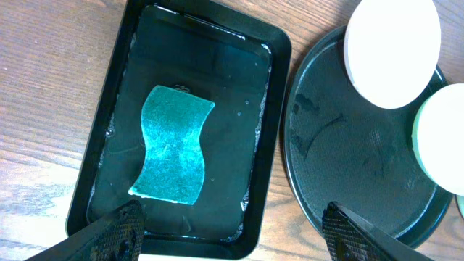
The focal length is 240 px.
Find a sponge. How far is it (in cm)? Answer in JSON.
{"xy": [172, 145], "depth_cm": 24.8}
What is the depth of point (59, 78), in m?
0.241
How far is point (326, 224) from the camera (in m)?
0.093
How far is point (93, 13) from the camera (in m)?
0.255
